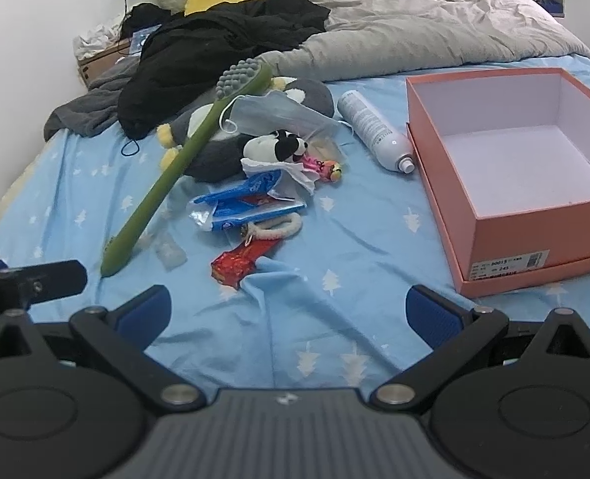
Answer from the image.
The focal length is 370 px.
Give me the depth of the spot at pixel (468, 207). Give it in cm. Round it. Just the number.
31
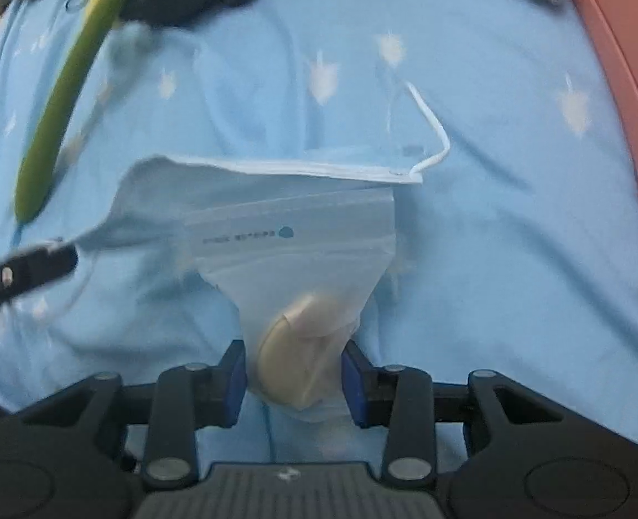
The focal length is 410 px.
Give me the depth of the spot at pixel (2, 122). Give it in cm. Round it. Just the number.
41
